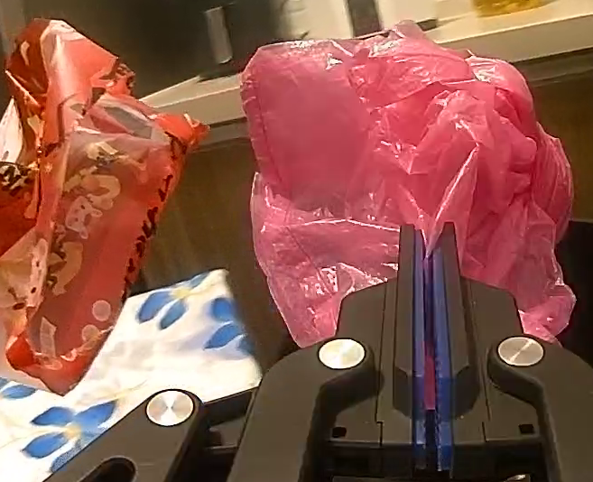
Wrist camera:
point (x=525, y=223) z distance from camera (inches): 5.1
point (x=427, y=69) z distance from camera (inches): 5.4
point (x=184, y=254) z distance from camera (inches): 42.0
point (x=421, y=301) z distance from camera (inches): 4.0
point (x=524, y=155) z distance from camera (inches): 5.0
point (x=196, y=429) z distance from camera (inches): 3.0
line length point (x=427, y=69) to point (x=421, y=301) (inches): 2.7
estimated depth of point (x=325, y=330) (inches): 5.5
